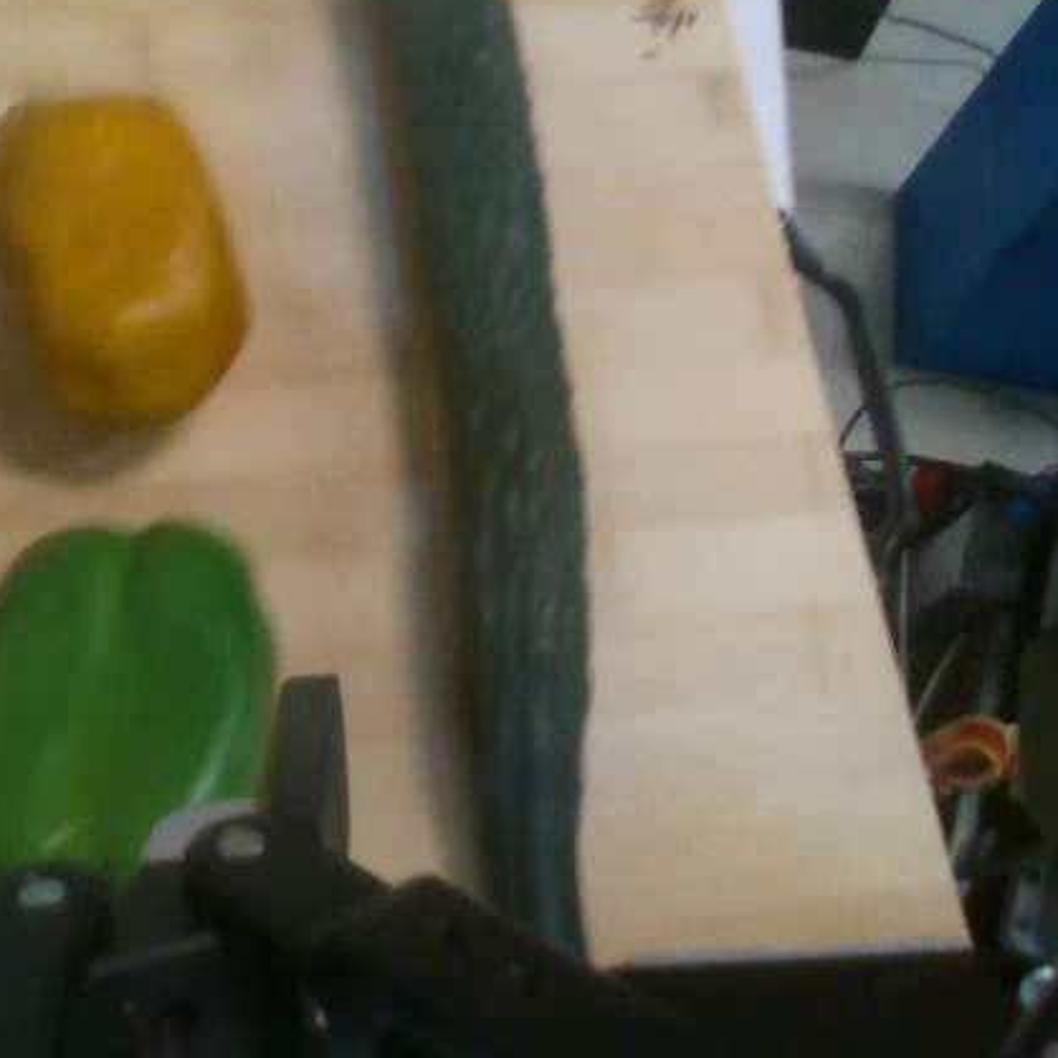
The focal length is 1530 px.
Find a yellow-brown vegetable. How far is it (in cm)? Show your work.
Pixel: (115, 254)
Edges: (61, 100), (177, 419)
Size in the image = √((177 - 61)² + (419 - 100)²) = 339 px
True size ≈ 8.2 cm
Distance from the camera = focal length · true size / size in the image = 1530 · 8.2 / 339 = 37.0 cm
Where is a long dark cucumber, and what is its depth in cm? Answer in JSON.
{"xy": [487, 398], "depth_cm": 38.5}
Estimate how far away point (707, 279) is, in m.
0.44
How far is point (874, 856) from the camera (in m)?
0.39
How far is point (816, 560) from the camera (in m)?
0.41
